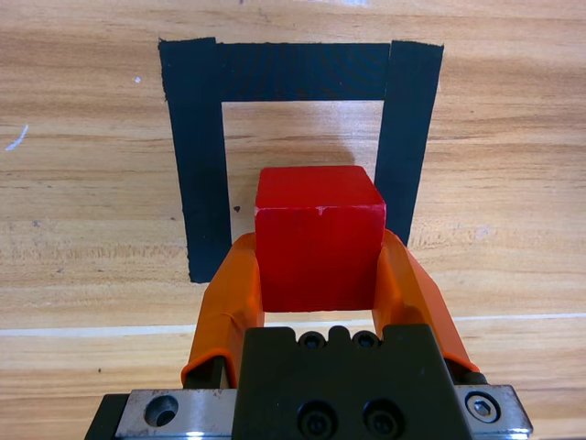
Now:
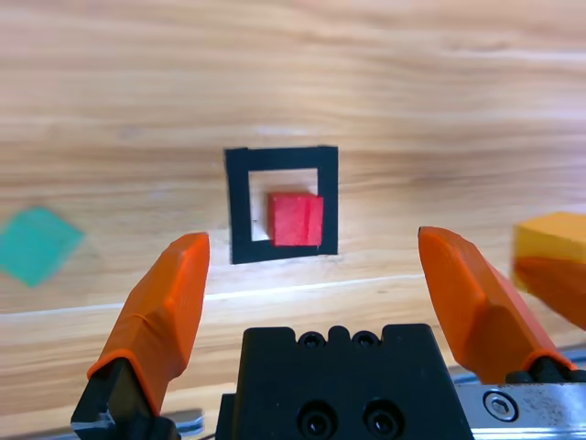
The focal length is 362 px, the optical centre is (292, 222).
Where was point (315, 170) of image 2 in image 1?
[378, 104]
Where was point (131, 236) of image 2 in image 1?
out of view
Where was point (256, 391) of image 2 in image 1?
on the gripper
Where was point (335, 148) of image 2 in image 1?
[436, 51]
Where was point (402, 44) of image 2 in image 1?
out of view
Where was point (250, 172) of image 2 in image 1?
[226, 105]
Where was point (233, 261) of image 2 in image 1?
[194, 279]
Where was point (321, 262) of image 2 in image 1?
hidden
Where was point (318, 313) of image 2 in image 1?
hidden
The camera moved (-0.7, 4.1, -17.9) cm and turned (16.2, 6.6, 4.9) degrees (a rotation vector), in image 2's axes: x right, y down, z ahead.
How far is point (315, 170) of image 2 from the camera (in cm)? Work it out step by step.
In image 1: (378, 104)
Lens distortion: small
Corrected for the turn = (378, 104) rotated by (-16.2, -6.6, -4.9) degrees = (326, 207)
Shift in y = 207 − 170 = 37 px
Pixels from centre = 207 − 222 = -15 px
Depth = (focal length × move down − pixels from centre × move ahead) / shift = (362 × 4.1 − (-15) × (-17.9)) / 37 = (1484.2 − 268.5) / 37 = 1215.7 / 37 = 32.9 cm
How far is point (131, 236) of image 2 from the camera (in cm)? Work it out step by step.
In image 1: out of view, so can't triangulate
Depth ≈ 30.7 cm
